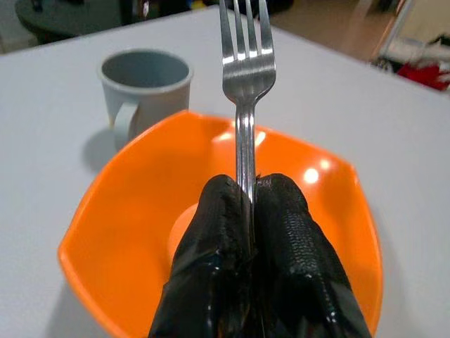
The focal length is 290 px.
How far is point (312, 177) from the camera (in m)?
0.22
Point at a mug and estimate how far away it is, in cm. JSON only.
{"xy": [138, 98], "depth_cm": 20.9}
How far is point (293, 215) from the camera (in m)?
0.07
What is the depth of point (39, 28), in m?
0.96
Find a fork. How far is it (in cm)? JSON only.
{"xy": [249, 68], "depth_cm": 12.1}
